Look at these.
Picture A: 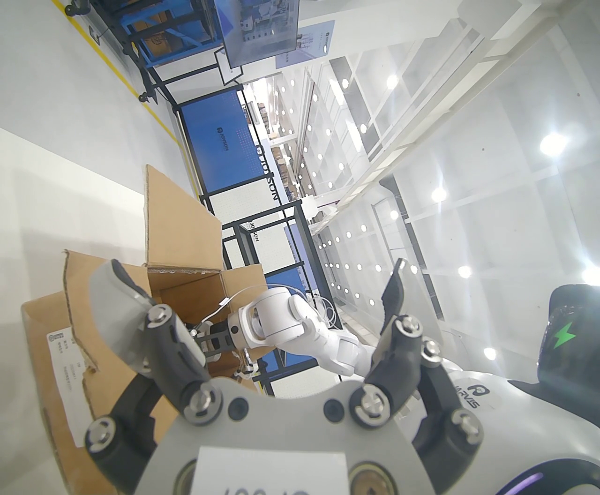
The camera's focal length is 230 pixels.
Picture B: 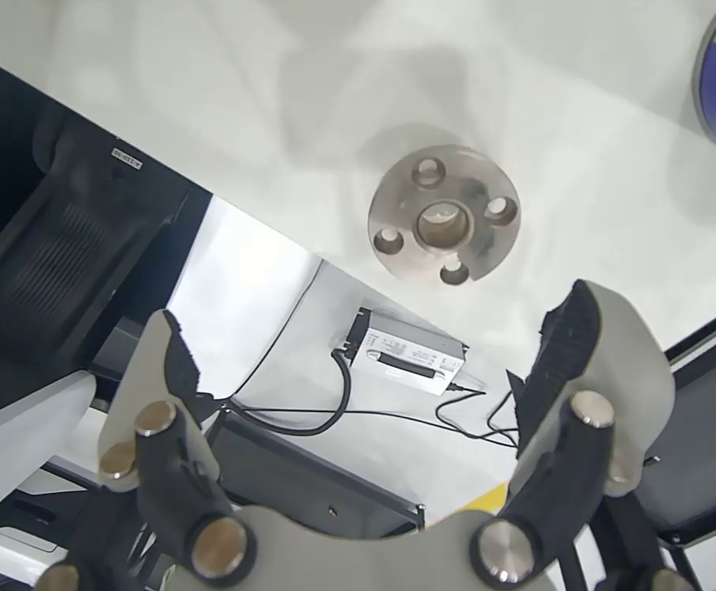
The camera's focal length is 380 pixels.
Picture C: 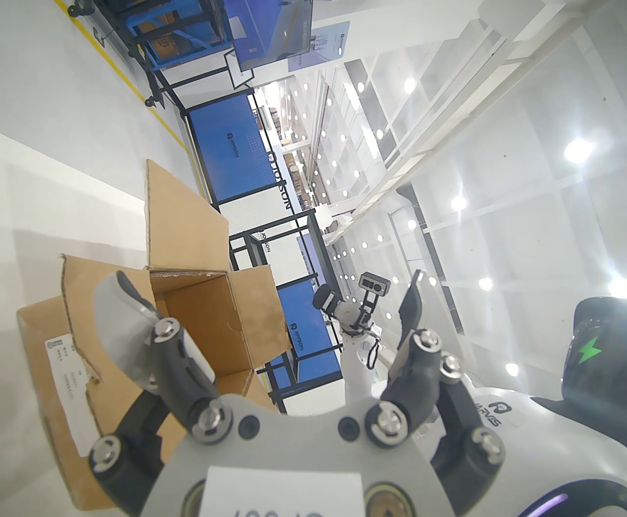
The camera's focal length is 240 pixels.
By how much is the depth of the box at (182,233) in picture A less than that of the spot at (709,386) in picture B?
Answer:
0.10 meters
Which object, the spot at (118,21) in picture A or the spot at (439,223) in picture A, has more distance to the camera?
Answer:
The spot at (439,223) in picture A
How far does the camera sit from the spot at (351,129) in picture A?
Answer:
Approximately 5.17 meters
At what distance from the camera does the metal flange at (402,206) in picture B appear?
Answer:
Approximately 0.14 meters
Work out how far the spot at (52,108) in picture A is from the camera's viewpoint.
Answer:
Approximately 1.10 meters
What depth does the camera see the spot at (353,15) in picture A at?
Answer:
Approximately 2.55 meters
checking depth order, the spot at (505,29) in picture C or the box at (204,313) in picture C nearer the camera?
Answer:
The box at (204,313) in picture C
